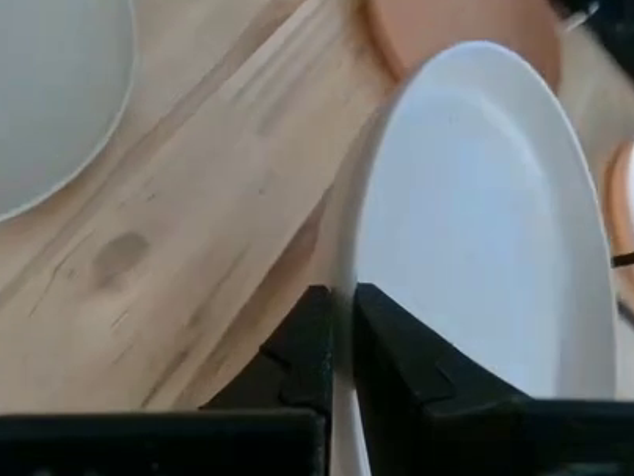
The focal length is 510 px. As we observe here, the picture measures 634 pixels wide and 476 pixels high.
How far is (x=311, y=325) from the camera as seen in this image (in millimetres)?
84

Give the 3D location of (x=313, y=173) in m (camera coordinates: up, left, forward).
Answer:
(0.040, 0.003, 0.311)

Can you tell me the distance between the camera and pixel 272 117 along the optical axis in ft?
1.00

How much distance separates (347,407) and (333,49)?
29.0 centimetres

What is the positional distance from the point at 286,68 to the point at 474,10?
197 millimetres

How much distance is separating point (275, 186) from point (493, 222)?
0.482 ft

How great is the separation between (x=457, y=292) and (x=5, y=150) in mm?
212

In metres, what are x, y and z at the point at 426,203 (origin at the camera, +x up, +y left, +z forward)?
(0.011, -0.033, 0.157)

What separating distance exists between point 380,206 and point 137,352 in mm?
158

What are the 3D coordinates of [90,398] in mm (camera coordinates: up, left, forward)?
(-73, 104, 229)

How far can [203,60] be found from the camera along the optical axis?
29.2 cm

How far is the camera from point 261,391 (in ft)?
0.21

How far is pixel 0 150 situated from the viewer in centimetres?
23.1

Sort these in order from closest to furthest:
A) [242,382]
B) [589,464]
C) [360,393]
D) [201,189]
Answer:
[589,464] → [242,382] → [360,393] → [201,189]

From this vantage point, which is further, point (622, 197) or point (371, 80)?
point (622, 197)

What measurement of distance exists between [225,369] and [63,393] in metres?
0.08

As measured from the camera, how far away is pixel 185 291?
0.852ft

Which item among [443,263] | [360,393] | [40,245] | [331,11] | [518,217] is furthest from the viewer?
[331,11]

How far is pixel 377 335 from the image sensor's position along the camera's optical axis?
8.1cm

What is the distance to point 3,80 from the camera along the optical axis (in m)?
0.24

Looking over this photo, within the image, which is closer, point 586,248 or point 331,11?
point 586,248

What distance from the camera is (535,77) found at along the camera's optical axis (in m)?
0.18

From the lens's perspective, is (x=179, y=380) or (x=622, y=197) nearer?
(x=179, y=380)
